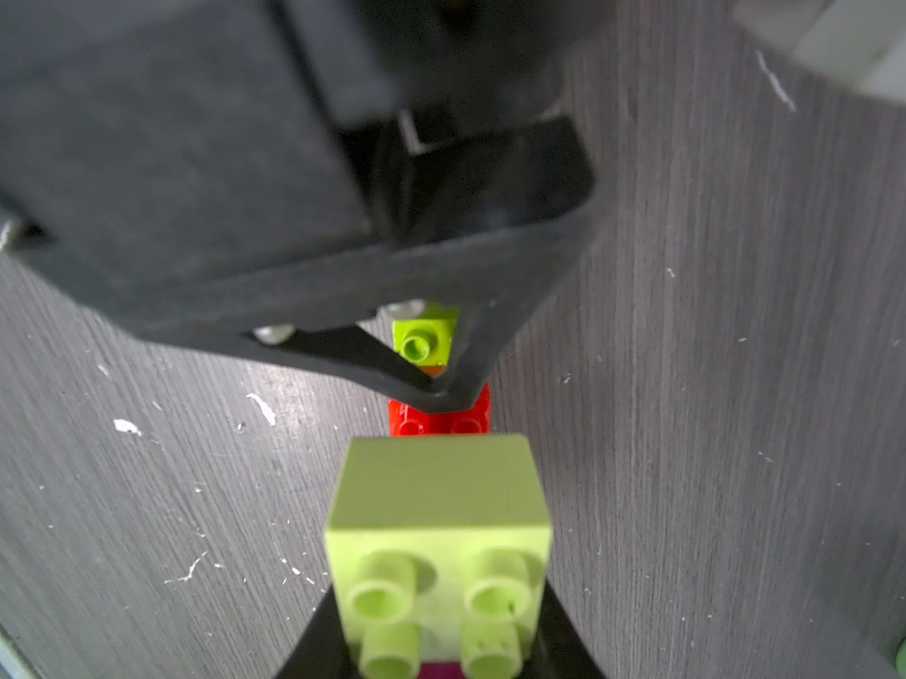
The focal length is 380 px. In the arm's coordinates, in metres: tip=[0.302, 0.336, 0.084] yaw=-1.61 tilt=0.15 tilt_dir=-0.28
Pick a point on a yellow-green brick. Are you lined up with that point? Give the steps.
Yellow-green brick: pixel (438, 506)
Where the gripper would land: (447, 413)
Offset right in the image ≈ -0.004 m
Offset up in the image ≈ 0.040 m (measured in the arm's xy plane; from this camera angle, the point appears below the landing spot)
Image right, in the arm's axes = (cos(yaw), sin(yaw)) = (cos(-1.61), sin(-1.61)) = (-0.039, -0.999)
Image up, in the arm's axes = (-sin(yaw), cos(yaw)) = (0.999, -0.039)
Move = offset right × image right + offset up × image up = -0.004 × (-0.039, -0.999) + 0.040 × (0.999, -0.039) = (0.040, 0.002) m
Target = tip + move = (0.302, 0.336) + (0.040, 0.002) = (0.342, 0.338) m
Length of the move = √(0.040² + 0.002²) = 0.040 m
Lined up (within 0.02 m)? 0.040 ≥ 0.02, so no
